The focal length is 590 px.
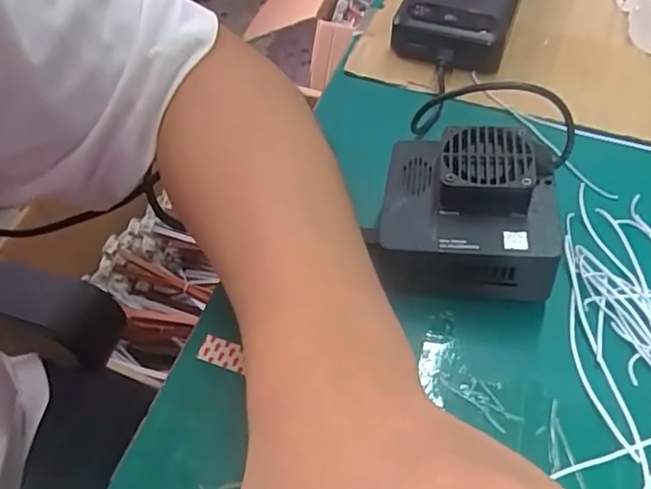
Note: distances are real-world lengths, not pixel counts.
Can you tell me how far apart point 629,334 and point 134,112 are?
24.5 centimetres

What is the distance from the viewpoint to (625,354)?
0.836 feet

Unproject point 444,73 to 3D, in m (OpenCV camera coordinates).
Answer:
(0.074, -0.106, 0.370)

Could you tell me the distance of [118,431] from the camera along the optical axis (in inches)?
18.57

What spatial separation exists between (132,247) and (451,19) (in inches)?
32.91

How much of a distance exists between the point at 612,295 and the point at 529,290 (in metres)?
0.04

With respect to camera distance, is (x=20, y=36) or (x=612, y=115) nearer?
(x=20, y=36)

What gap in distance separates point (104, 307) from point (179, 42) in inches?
10.75

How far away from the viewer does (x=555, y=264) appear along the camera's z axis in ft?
0.81

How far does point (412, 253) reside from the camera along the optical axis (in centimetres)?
25.3

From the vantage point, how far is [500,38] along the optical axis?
14.29 inches

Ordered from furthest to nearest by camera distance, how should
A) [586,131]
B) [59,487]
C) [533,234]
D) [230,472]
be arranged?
[59,487], [586,131], [533,234], [230,472]

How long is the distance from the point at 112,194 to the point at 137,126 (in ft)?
0.17

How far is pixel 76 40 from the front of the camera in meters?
0.26

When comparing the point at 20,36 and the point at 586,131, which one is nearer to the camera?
the point at 20,36

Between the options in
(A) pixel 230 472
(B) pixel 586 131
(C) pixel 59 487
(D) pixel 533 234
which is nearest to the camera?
(A) pixel 230 472

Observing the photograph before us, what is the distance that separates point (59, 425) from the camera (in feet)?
1.52

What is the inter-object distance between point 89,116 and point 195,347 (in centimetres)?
11.4

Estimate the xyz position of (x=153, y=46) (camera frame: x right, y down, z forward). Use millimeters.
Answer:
(-79, -91, 272)

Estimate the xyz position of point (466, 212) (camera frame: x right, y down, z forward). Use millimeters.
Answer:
(62, -14, 261)

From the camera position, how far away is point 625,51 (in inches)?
15.46

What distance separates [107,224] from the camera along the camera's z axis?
111.1cm

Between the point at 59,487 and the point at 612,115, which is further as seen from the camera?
the point at 59,487
